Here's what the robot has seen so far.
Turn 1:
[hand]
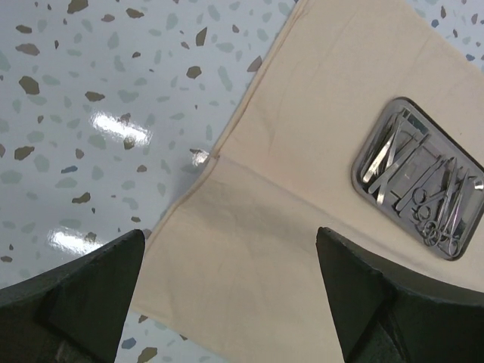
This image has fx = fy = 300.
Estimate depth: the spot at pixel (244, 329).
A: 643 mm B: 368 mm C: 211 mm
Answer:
B
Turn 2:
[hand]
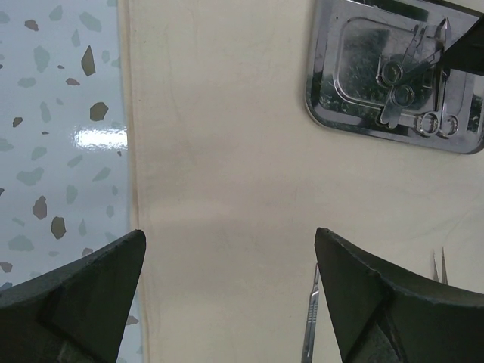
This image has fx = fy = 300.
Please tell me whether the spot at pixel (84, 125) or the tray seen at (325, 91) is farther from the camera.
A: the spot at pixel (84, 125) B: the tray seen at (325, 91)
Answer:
B
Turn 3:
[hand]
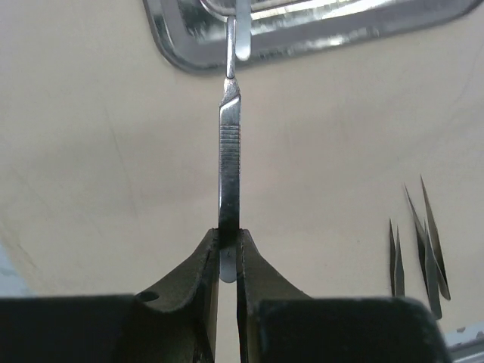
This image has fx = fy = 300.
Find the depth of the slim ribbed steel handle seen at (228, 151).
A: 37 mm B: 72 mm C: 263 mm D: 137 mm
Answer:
D
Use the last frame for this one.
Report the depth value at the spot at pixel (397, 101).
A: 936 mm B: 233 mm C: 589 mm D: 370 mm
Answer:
B
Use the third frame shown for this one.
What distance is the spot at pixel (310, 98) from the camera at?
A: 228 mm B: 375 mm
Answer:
A
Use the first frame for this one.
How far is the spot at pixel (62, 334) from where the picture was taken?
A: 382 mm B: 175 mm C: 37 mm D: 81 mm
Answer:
D
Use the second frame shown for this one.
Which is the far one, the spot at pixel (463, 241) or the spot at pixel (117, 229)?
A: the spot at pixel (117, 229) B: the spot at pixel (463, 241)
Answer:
B
